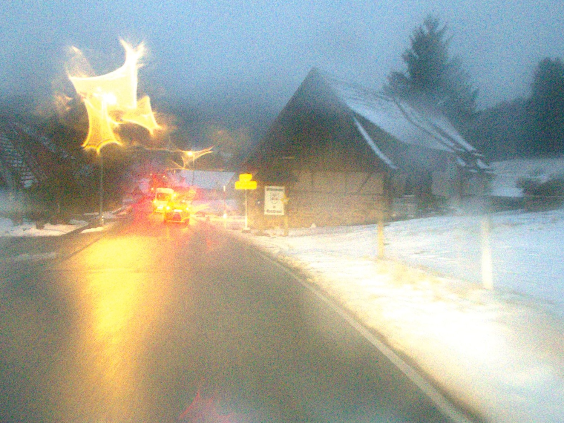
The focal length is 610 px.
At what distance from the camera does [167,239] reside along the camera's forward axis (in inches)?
934

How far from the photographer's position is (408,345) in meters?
6.74

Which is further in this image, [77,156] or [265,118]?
[77,156]

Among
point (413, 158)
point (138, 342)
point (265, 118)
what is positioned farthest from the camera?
point (413, 158)

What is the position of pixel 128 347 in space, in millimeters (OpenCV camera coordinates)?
(-1623, 1376, 6425)

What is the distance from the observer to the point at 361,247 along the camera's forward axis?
1938 cm

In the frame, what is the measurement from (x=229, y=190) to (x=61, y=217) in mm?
15909

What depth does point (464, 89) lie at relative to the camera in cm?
5811

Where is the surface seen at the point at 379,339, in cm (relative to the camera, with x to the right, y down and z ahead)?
(112, 140, 703)

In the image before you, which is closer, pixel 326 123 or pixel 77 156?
pixel 326 123

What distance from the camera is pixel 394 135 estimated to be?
32.5 meters

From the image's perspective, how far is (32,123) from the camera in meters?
31.7

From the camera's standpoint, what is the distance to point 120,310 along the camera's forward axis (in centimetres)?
847

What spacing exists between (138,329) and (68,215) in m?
36.0

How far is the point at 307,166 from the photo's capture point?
112 feet

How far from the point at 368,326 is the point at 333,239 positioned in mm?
14610

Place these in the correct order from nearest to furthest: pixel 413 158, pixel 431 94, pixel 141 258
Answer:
pixel 141 258, pixel 413 158, pixel 431 94

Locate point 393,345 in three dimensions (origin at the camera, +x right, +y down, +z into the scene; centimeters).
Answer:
(123, 140, 676)

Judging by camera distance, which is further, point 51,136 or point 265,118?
point 51,136

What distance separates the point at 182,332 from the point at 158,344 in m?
0.53

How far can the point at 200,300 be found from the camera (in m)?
9.28

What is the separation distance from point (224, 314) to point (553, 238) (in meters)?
11.6

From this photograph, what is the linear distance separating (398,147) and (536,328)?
27.4m
